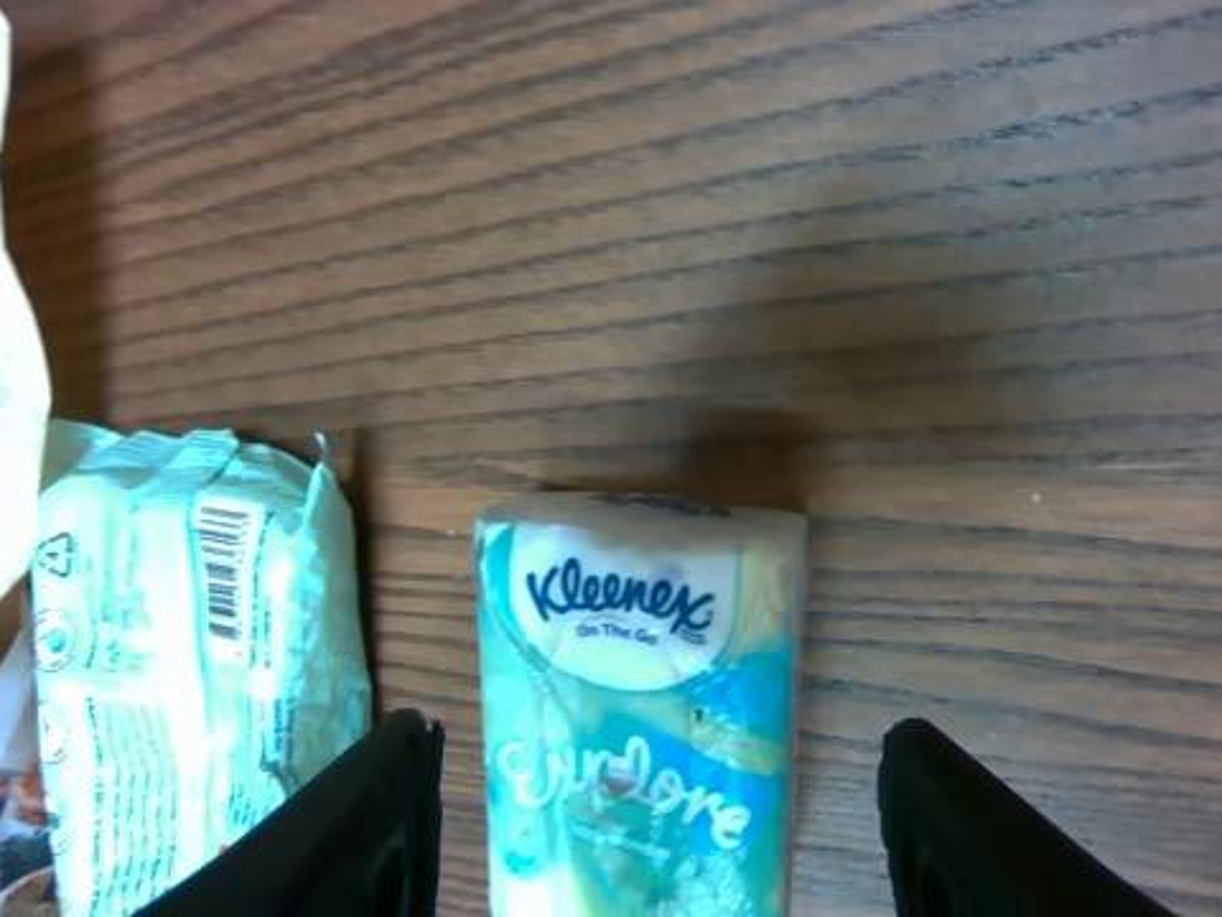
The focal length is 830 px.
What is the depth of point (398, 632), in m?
0.17
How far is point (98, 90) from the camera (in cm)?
16.8
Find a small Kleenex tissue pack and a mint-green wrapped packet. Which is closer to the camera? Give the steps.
Small Kleenex tissue pack: at (637, 689), depth ≈ 12.4 cm
Mint-green wrapped packet: at (197, 666), depth ≈ 15.6 cm
Comparison: 12.4 < 15.6
Closer: small Kleenex tissue pack
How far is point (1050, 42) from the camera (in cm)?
12.4
